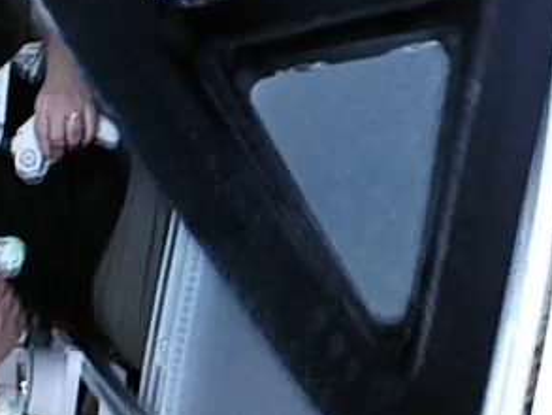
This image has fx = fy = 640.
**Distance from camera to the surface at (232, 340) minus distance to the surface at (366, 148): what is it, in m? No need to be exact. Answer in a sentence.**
The depth gap between the surface at (366, 148) and the farther surface at (232, 340) is 0.12 metres.

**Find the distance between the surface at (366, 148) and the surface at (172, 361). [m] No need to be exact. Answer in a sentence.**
The segment joining the surface at (366, 148) and the surface at (172, 361) has a length of 0.35 metres.

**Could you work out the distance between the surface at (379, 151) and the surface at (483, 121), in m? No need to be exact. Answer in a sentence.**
The vector from the surface at (379, 151) to the surface at (483, 121) has a length of 0.37 metres.

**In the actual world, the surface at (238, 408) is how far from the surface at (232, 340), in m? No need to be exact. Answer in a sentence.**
Taking depth into account, the surface at (238, 408) and the surface at (232, 340) are 0.06 metres apart.

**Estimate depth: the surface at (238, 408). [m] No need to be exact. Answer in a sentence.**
The camera's distance to the surface at (238, 408) comes out to 0.53 metres.

